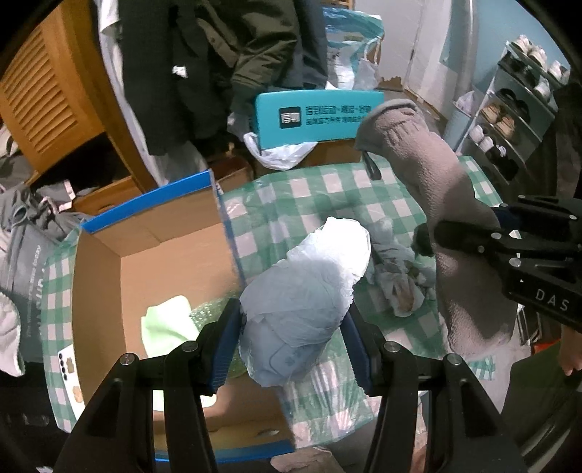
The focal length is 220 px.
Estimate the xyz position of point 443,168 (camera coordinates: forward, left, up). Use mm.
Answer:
(112, -99, 49)

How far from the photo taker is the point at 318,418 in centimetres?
20.9

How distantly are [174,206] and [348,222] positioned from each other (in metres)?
0.249

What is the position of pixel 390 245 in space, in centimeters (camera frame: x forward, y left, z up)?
(29.6, -14.3, 0.0)

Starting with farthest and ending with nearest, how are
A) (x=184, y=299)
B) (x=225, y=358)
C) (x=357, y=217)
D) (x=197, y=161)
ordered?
(x=197, y=161)
(x=357, y=217)
(x=184, y=299)
(x=225, y=358)

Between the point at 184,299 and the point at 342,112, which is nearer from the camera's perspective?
the point at 184,299

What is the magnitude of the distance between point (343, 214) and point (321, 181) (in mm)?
70

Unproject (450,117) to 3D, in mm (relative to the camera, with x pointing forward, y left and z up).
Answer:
(938, -993, 788)

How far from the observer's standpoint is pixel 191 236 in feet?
1.093

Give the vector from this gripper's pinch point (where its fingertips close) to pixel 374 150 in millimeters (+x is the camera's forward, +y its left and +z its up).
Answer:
(23, -66, 109)

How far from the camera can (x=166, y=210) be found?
0.271m

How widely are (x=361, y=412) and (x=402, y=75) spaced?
210.4 centimetres

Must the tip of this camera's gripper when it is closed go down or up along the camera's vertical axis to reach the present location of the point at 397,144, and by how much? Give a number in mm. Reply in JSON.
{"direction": "up", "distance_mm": 104}

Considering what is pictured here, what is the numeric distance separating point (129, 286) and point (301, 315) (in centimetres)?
33.8

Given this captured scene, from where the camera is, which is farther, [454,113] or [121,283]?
[454,113]

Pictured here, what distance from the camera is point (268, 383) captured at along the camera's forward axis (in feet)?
0.285

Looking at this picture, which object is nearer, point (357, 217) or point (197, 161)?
point (357, 217)

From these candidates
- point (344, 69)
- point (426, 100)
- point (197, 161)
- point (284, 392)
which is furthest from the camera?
point (426, 100)

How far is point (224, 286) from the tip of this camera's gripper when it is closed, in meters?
0.192

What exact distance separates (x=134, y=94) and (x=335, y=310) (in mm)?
574

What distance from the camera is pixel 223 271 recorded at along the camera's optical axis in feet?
1.012

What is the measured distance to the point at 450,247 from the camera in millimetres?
118

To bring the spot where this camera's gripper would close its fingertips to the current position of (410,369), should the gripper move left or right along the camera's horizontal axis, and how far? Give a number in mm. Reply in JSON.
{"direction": "right", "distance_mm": 42}

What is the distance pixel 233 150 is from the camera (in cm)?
78.0

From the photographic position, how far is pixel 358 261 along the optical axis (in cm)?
10.5

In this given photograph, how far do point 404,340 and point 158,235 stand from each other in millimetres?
399

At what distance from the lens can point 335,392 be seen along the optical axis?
223 mm
